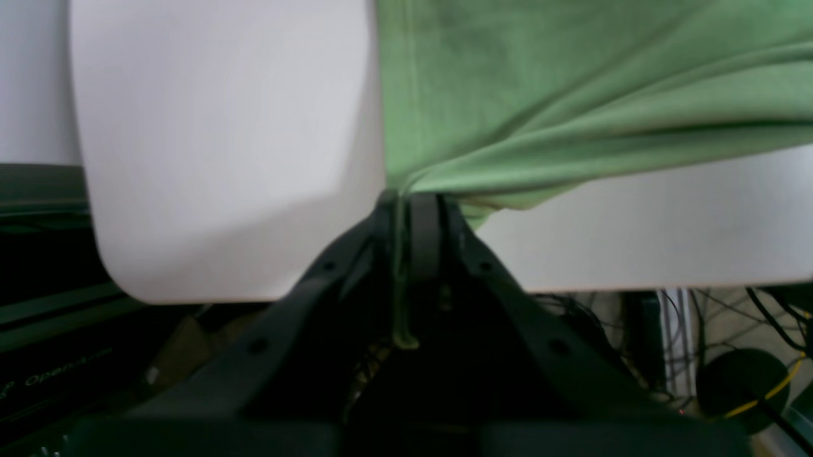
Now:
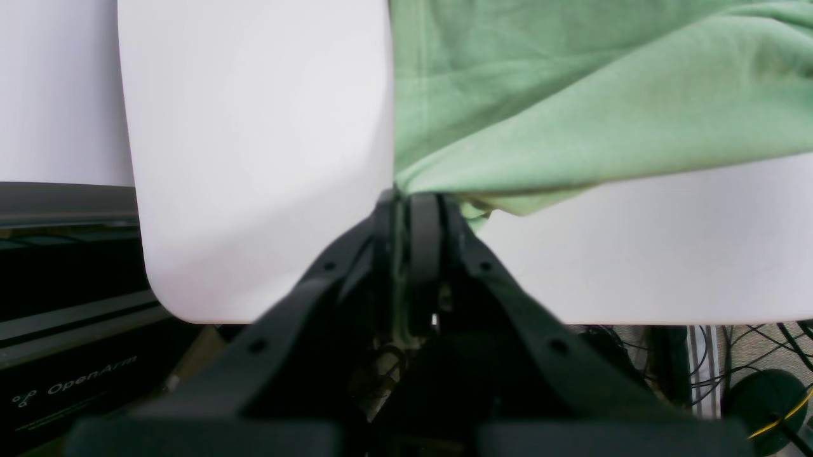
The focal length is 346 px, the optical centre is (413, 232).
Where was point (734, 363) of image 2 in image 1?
[709, 340]
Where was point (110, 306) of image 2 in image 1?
[83, 296]
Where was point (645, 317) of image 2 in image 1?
[626, 289]
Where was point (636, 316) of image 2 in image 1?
[617, 288]
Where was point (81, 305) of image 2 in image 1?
[51, 296]
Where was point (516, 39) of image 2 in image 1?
out of view
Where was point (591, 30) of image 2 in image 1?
out of view
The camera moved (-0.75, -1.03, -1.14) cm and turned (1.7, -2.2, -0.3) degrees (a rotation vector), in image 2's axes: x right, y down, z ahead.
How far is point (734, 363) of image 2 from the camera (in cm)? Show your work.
Same point in image 1: (709, 340)
Lens distortion: small
Corrected for the turn = (709, 340) rotated by (-1.7, 2.2, 0.3) degrees = (735, 357)
Parallax in y = 357 - 363 = -6 px, too small to triangulate
Estimated depth ~ 76.1 cm
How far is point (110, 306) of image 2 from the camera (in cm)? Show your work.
Same point in image 1: (83, 296)
Lens distortion: small
Corrected for the turn = (83, 296) rotated by (-1.7, 2.2, 0.3) degrees = (105, 303)
Parallax in x = 105 - 110 = -5 px, too small to triangulate
Estimated depth ~ 92.0 cm
